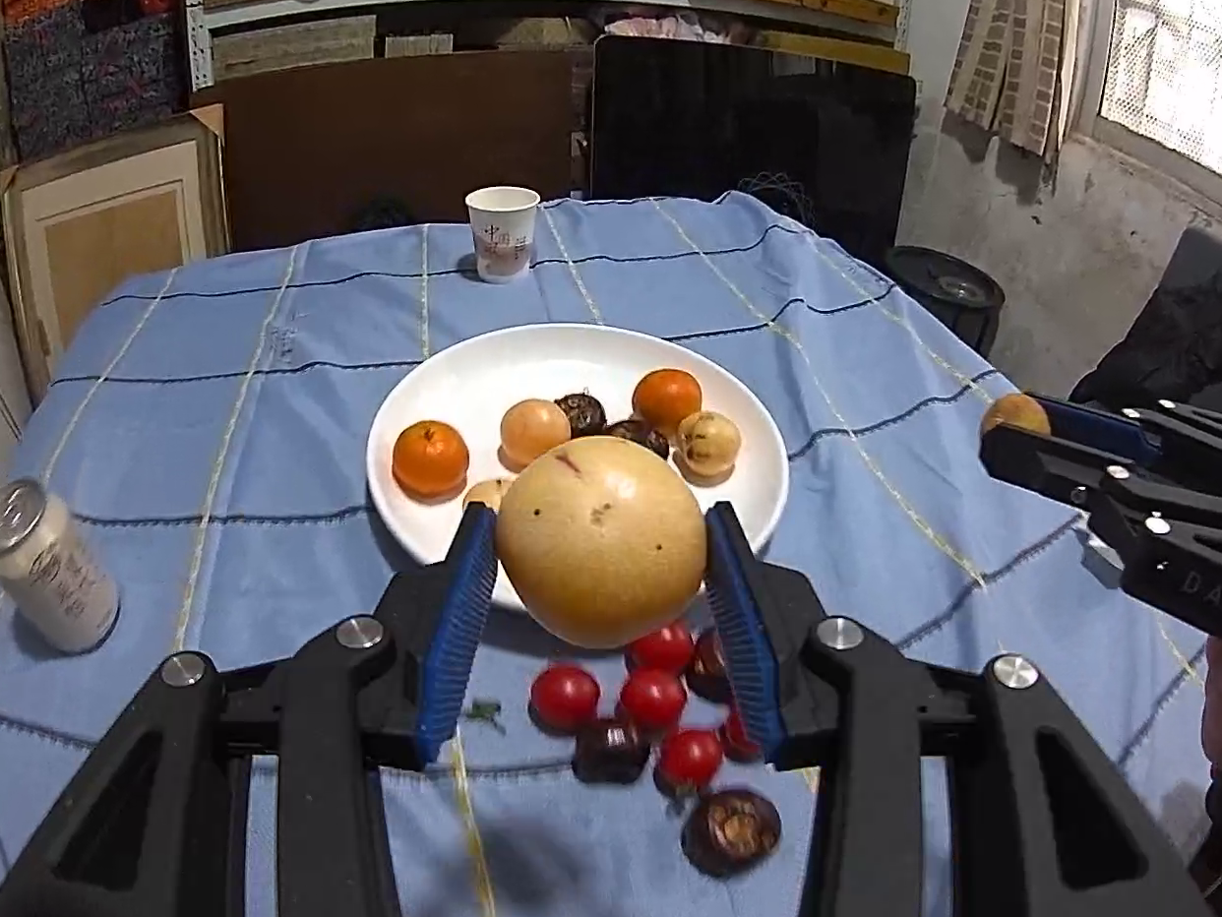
If the pale yellow fruit at pixel (597, 527) gets picked up only if it is not closer to the camera than the white paper cup at pixel (499, 212), does the pale yellow fruit at pixel (597, 527) get picked up?
Answer: No.
If I tell someone to run a cable straight from the camera to one object, which needs more cable, the pale yellow fruit at pixel (597, 527) or the white paper cup at pixel (499, 212)?
Answer: The white paper cup.
